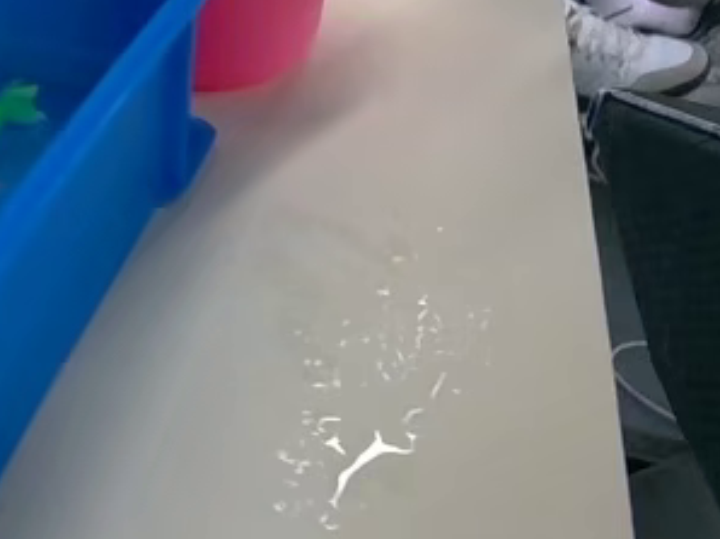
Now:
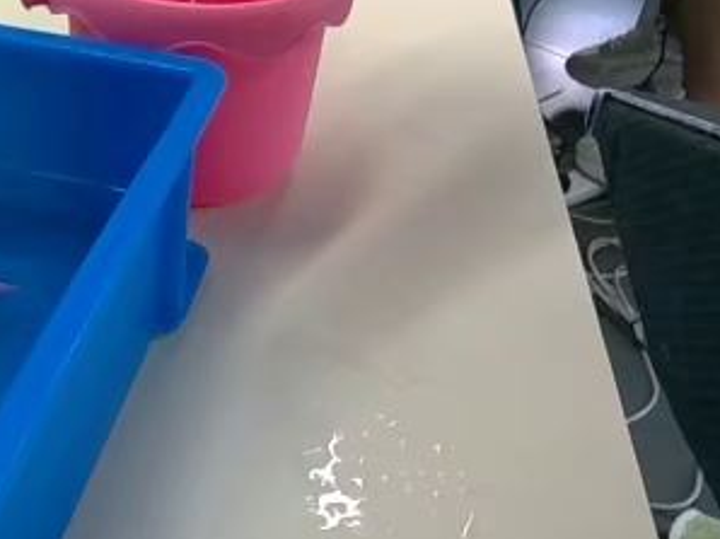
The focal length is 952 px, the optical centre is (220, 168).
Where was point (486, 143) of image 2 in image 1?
[506, 39]
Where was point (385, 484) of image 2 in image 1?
[365, 346]
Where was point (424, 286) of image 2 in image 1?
[426, 171]
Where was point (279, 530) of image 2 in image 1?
[258, 383]
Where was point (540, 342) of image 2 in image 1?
[534, 227]
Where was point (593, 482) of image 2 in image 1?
[567, 356]
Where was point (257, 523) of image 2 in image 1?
[238, 375]
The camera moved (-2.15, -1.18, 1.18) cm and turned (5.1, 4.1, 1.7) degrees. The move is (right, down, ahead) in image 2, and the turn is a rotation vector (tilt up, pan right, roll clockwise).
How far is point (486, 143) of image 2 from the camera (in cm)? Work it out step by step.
Same point in image 1: (506, 39)
Lens distortion: small
With the camera's turn undone = (506, 39) rotated by (-5.1, -4.1, -1.7) degrees = (429, 119)
Disparity in x = 429 - 486 = -57 px
Pixels from centre = 429 - 220 = 209 px
Depth = (focal length × move right - pixels from centre × move ahead) / disparity = (952 × (-2.15) - 209 × 1.18) / (-57) = (-2046.8 - 246.62) / (-57) = -2293.42 / (-57) = 40.2 cm
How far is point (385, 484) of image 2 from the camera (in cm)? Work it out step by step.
Same point in image 1: (365, 346)
Lens distortion: small
With the camera's turn undone = (365, 346) rotated by (-5.1, -4.1, -1.7) degrees = (305, 430)
Disparity in x = 305 - 385 = -80 px
Pixels from centre = 305 - 220 = 85 px
Depth = (focal length × move right - pixels from centre × move ahead) / disparity = (952 × (-2.15) - 85 × 1.18) / (-80) = (-2046.8 - 100.3) / (-80) = -2147.1 / (-80) = 26.8 cm
